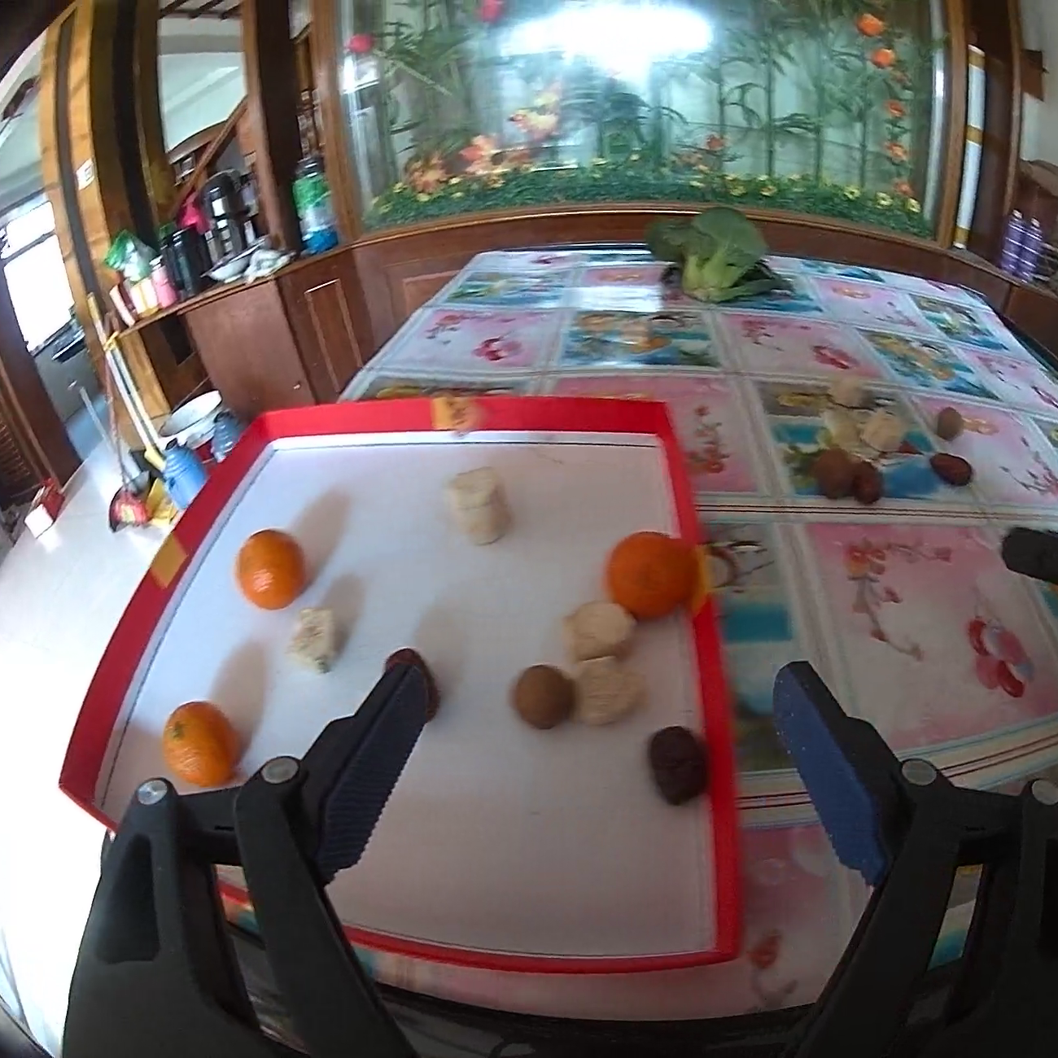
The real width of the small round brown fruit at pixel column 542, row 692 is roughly 0.020 m.
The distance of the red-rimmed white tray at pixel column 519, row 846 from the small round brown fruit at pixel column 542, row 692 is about 0.051 m.
